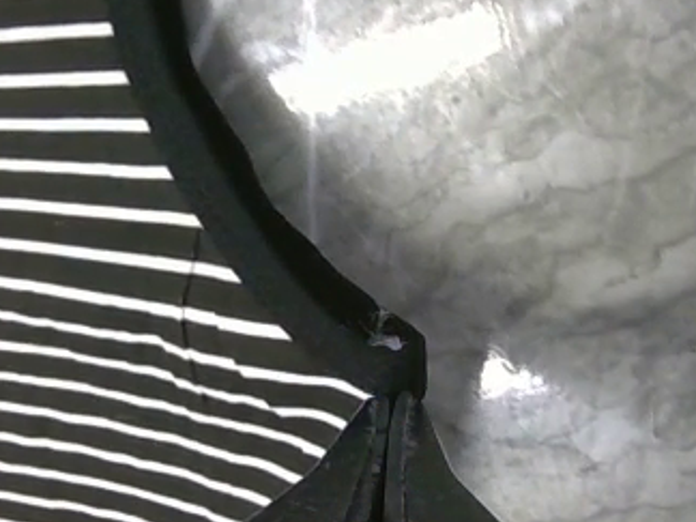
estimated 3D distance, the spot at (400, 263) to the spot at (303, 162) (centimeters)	3
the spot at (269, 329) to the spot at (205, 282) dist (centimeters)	2
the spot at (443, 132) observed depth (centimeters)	17
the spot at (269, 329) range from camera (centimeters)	18
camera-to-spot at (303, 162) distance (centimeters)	18
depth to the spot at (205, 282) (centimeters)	19
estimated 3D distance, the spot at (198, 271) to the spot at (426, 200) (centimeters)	5
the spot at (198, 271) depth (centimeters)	19
